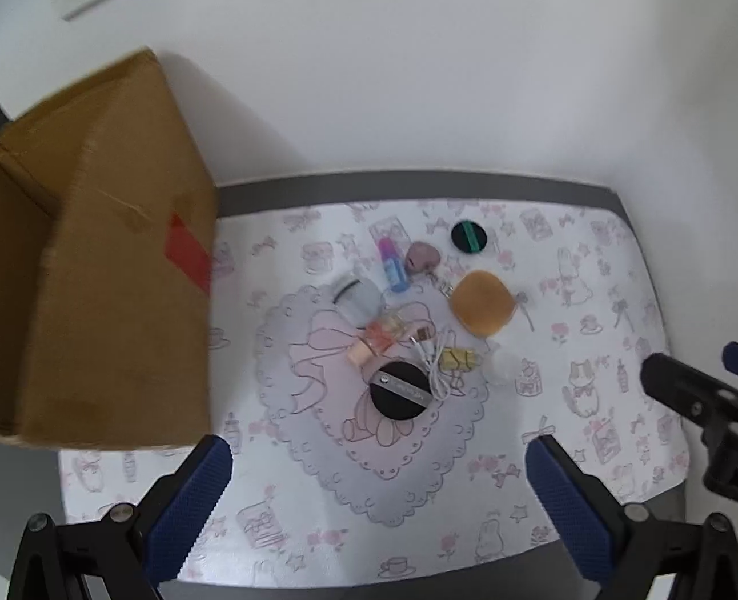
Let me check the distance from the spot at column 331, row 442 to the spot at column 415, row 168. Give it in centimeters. 33.4
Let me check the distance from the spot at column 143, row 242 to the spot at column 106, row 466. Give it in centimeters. 26.4
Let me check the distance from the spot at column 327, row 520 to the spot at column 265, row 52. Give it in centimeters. 44.3
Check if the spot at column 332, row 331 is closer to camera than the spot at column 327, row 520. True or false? false
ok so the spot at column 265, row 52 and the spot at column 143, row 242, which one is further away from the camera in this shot spot at column 265, row 52
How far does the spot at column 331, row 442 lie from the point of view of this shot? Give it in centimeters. 30.9
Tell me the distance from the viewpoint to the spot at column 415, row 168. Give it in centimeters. 42.5
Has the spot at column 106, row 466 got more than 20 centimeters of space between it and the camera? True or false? true
